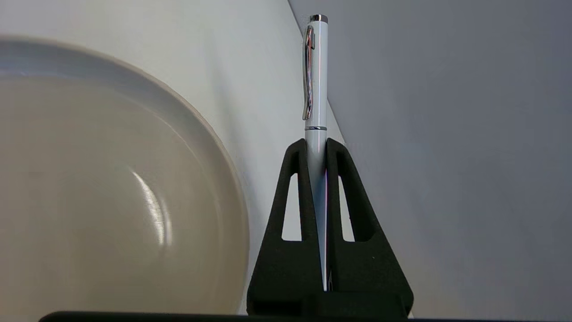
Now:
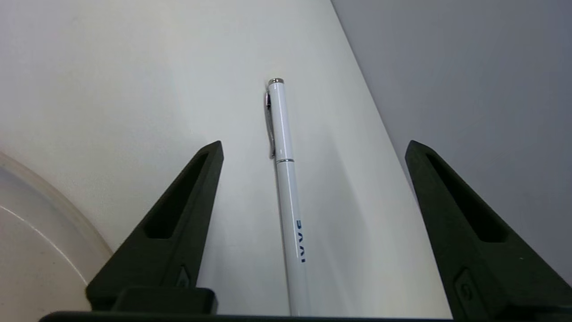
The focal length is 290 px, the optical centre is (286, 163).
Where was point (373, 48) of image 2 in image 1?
[341, 99]
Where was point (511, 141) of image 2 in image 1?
[431, 178]
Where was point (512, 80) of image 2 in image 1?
[430, 136]
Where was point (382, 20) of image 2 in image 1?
[347, 80]
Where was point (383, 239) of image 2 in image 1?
hidden
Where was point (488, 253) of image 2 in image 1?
on the gripper
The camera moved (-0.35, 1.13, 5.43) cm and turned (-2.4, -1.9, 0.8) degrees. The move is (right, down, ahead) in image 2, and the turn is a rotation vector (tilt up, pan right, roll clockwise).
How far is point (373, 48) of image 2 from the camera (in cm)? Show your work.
Match in image 1: (341, 99)
Lens distortion: small
Corrected for the turn = (341, 99) rotated by (2.4, 1.9, -0.8) degrees = (351, 85)
Disparity in y = 85 - 48 = 37 px
Pixels from centre = 85 - 163 = -78 px
Depth = (focal length · move down - pixels from centre · move ahead) / disparity = (290 · 1.13 - (-78) · 5.43) / 37 = (327.7 - (-423.54)) / 37 = 751.24 / 37 = 20.3 cm
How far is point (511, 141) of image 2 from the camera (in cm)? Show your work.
Match in image 1: (431, 178)
Lens distortion: small
Corrected for the turn = (431, 178) rotated by (2.4, 1.9, -0.8) degrees = (443, 164)
Disparity in x = 443 - 511 = -68 px
Pixels from centre = 443 - 286 = 157 px
Depth = (focal length · move right - pixels from centre · move ahead) / disparity = (290 · (-0.35) - 157 · 5.43) / (-68) = (-101.5 - 852.51) / (-68) = -954.01 / (-68) = 14.0 cm
